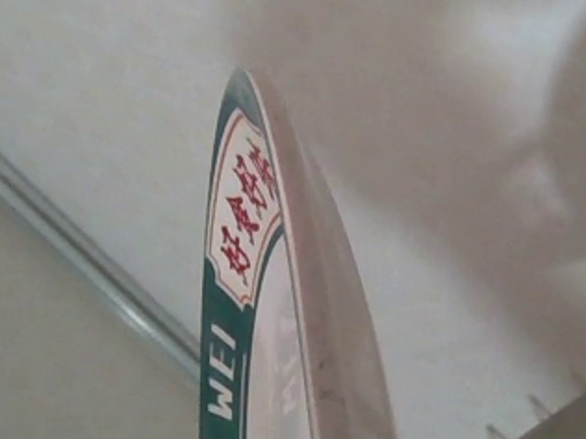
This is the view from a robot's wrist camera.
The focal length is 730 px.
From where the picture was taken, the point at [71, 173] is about 0.811 m away.
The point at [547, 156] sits 0.476 m from the camera.
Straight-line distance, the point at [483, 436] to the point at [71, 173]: 0.519 m.
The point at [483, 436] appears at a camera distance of 0.756 m.
